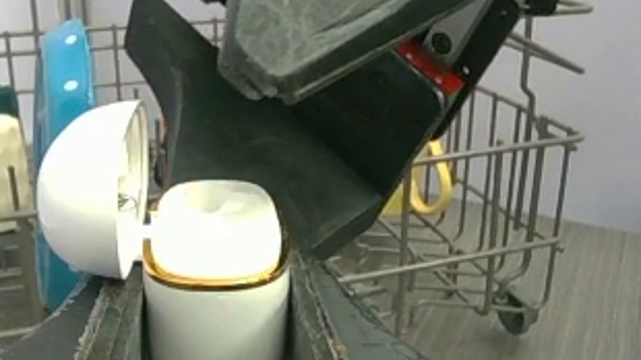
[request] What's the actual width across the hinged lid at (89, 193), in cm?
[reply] 1.8 centimetres
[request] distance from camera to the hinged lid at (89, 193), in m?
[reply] 0.119 metres
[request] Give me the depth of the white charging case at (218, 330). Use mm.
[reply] 118 millimetres
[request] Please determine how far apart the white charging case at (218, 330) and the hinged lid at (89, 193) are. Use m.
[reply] 0.027 metres
